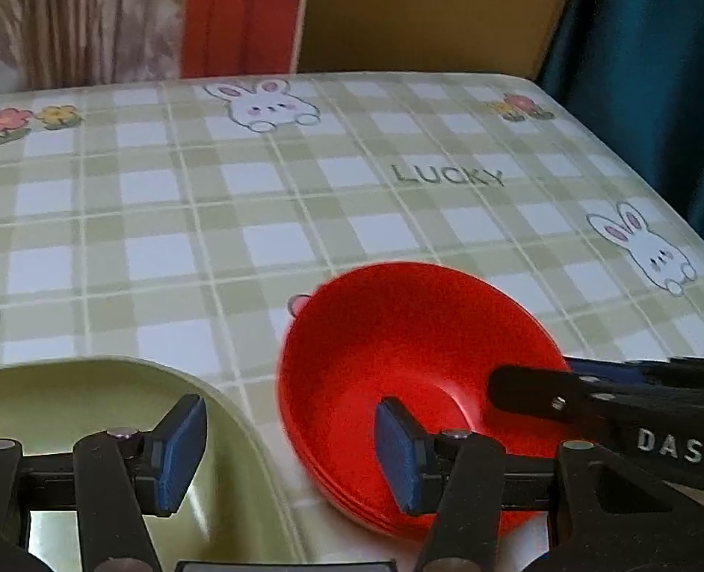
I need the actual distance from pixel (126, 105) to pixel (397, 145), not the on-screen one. 8.2 inches
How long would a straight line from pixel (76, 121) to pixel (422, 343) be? 11.5 inches
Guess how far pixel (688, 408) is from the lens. 5.3 inches
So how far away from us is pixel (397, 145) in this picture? 16.2 inches
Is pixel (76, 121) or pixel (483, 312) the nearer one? pixel (483, 312)
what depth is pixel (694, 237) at 17.1 inches
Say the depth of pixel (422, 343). 9.7 inches
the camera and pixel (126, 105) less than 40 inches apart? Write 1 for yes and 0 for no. 1
